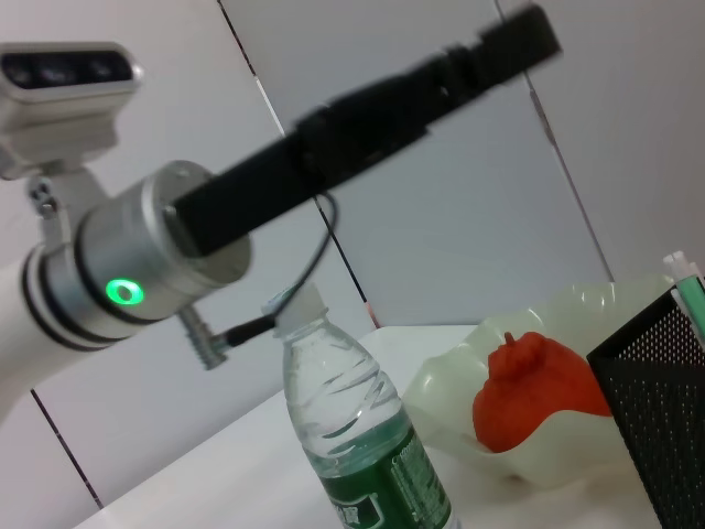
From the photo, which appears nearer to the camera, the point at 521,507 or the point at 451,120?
the point at 521,507

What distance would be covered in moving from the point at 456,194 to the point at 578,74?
0.639 feet

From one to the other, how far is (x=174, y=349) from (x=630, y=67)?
59.1 centimetres

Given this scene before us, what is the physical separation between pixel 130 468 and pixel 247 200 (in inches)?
25.93

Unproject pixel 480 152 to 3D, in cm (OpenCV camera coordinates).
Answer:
(11.3, -10.6, 62.5)

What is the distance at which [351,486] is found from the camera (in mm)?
350

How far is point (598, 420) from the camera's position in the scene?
0.344 meters

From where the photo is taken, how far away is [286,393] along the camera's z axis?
36.2 centimetres

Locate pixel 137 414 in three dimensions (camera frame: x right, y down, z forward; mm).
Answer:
(-264, 176, 796)

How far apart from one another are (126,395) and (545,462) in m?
0.569

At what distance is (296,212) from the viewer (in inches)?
35.07

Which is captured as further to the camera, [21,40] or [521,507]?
[21,40]

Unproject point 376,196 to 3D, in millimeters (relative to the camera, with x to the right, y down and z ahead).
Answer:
(19, -82, 789)

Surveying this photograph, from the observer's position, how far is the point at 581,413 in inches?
13.70

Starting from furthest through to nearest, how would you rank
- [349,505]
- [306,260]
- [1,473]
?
[306,260]
[1,473]
[349,505]

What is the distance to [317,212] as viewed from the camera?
90.3cm

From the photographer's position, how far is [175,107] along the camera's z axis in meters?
0.824

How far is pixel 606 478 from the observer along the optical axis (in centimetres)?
38.9

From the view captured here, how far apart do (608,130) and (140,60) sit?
0.560 m

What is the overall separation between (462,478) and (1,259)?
0.560m

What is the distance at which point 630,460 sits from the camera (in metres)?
0.375

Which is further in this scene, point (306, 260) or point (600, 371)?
point (306, 260)

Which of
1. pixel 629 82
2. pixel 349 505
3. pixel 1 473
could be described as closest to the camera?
pixel 349 505
